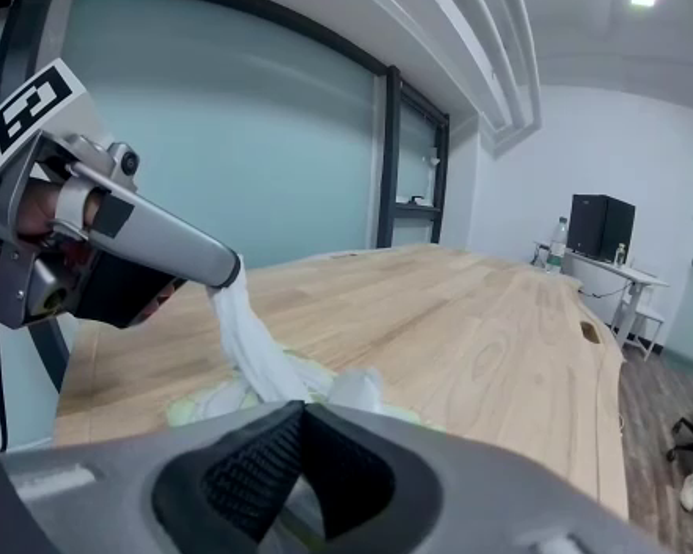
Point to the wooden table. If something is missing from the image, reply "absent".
x=469, y=306
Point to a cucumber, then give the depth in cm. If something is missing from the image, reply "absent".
absent
